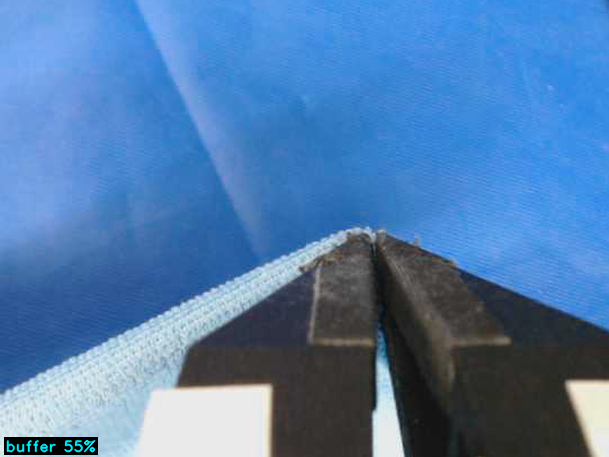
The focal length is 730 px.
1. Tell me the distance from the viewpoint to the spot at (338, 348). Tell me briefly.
Looks like 0.087 metres.
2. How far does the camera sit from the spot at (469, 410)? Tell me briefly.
That's 0.088 metres.
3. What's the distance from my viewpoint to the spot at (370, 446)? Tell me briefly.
Roughly 0.077 metres from the viewpoint.
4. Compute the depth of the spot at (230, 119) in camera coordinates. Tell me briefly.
0.249 metres.
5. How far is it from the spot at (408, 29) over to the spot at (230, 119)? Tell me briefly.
roughly 0.073 metres
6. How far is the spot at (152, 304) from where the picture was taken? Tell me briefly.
It's roughly 0.234 metres from the lens.
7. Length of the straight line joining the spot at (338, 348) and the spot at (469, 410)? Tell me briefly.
Roughly 0.018 metres in a straight line.
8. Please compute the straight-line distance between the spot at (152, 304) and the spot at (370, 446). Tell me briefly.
Close to 0.166 metres.
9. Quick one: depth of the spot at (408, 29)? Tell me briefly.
It's about 0.264 metres away.
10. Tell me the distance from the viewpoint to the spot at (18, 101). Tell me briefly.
0.241 metres.
